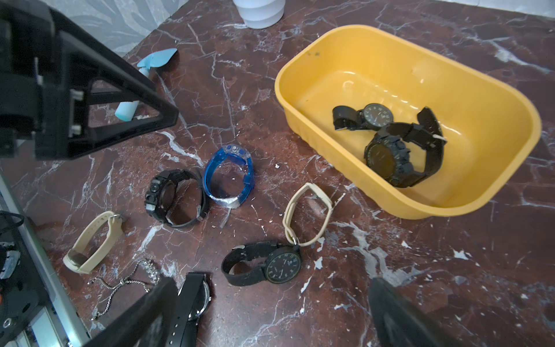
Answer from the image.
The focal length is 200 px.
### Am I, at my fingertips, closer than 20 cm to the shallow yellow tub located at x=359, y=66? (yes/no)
no

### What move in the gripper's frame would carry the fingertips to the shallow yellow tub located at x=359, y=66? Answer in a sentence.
The fingertips will meet the shallow yellow tub located at x=359, y=66 after a gripper-frame move of 13.4 cm right, 9.2 cm up and 27.7 cm forward.

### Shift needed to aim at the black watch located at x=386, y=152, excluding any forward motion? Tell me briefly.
12.2 cm right and 1.5 cm up, roughly.

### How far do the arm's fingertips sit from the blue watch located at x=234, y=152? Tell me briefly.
Roughly 18.7 cm.

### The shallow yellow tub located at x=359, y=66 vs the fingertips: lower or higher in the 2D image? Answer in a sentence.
The shallow yellow tub located at x=359, y=66 is higher in the 2D image.

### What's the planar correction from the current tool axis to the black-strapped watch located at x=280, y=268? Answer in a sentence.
The gripper should go 0.9 cm right and 8.5 cm down.

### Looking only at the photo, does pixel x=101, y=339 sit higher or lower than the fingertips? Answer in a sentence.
Pixel x=101, y=339 is lower in the photo.

